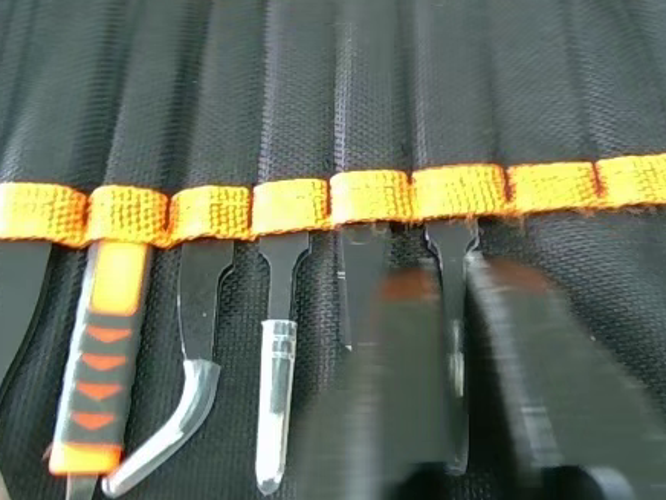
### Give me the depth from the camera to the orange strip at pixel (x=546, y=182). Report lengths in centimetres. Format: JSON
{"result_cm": 10.2}

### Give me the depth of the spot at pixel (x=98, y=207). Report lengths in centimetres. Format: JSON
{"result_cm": 11.0}

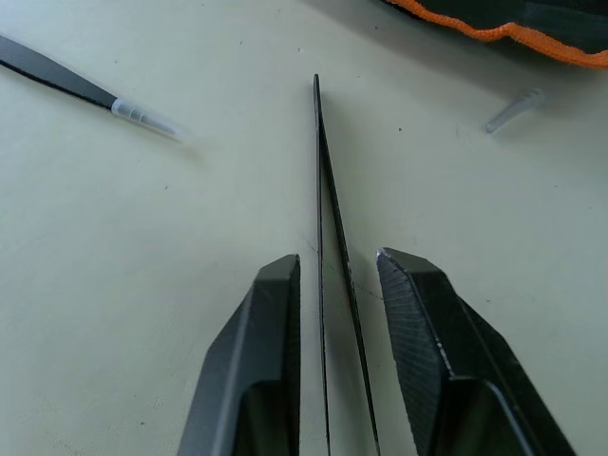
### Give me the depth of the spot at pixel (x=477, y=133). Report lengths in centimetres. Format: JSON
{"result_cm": 12.5}

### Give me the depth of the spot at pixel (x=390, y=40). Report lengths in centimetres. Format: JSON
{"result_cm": 14.0}

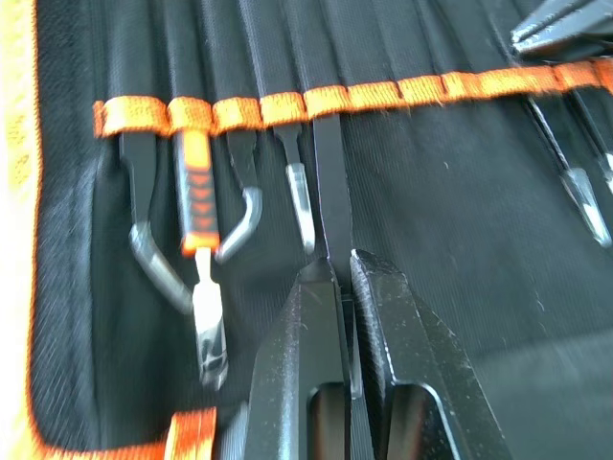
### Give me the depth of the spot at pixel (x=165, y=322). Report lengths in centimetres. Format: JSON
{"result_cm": 9.5}

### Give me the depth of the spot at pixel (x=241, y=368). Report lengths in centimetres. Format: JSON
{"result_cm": 9.6}

